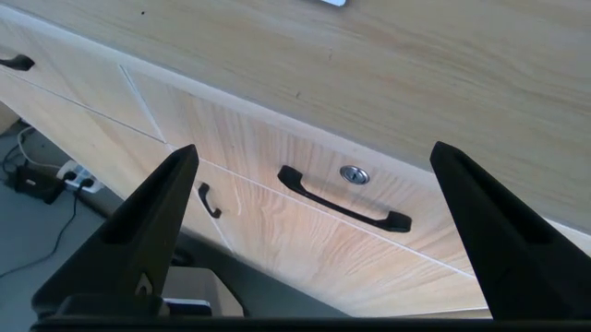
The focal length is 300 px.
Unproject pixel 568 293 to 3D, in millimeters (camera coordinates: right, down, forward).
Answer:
(57, 27, 62)

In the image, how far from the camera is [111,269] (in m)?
0.067

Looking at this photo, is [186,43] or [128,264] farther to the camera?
[186,43]

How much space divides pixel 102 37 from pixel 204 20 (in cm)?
9.1

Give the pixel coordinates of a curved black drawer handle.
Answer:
(340, 208)

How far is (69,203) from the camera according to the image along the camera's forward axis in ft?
3.429

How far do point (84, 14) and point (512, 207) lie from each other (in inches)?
13.95

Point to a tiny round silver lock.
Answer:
[354,173]

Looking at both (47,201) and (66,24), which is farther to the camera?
(47,201)

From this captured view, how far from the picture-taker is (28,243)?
3.179 ft

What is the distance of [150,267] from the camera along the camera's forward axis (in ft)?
0.260

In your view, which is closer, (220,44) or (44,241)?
(220,44)

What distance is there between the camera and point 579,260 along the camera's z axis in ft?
0.228

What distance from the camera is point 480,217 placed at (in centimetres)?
8.9

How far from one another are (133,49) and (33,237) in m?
1.072

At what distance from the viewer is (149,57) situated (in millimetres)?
258

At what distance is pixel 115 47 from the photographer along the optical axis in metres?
0.260

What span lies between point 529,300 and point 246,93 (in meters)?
0.225

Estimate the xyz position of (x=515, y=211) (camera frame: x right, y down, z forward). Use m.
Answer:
(0.062, 0.013, 0.084)
